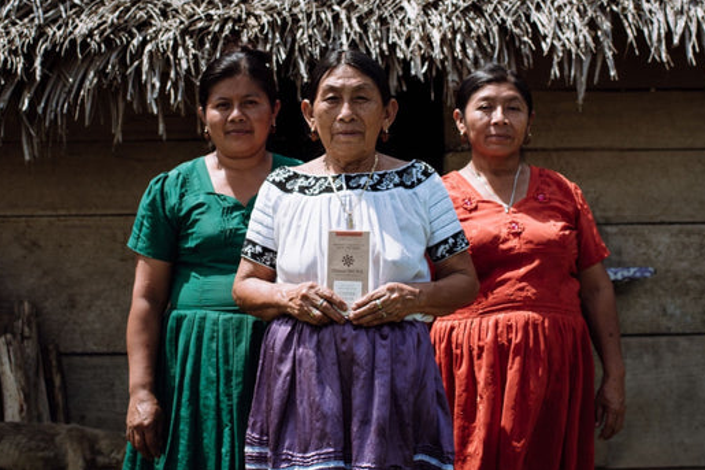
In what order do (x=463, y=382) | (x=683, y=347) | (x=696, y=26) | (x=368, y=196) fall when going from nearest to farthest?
(x=368, y=196)
(x=463, y=382)
(x=696, y=26)
(x=683, y=347)

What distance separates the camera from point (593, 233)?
240 centimetres

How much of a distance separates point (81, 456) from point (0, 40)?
1.62 metres

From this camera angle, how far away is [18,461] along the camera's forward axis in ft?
9.50

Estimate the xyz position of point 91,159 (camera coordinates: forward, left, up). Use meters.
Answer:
(3.46, 1.18, 0.34)

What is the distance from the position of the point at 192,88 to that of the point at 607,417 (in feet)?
6.92

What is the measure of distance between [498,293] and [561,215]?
12.9 inches

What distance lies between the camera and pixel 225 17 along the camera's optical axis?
291cm

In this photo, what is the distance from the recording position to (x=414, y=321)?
1765 mm

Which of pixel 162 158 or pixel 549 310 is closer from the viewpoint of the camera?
pixel 549 310

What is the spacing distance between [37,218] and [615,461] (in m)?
2.74

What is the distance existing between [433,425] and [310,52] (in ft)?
5.25

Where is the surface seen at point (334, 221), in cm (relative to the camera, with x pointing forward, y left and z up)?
(177, 4, 3)

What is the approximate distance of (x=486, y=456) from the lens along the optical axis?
2186 mm

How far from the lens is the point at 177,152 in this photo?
345cm

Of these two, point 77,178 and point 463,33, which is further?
point 77,178

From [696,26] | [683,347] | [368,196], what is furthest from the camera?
[683,347]

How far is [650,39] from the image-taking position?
293 centimetres

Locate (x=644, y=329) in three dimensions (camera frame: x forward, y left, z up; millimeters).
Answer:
(3284, -1244, -403)

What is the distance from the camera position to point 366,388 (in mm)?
1658

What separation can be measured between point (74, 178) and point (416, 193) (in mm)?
2157

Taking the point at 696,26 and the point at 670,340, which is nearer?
the point at 696,26

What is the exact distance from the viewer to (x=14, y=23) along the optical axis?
302 cm
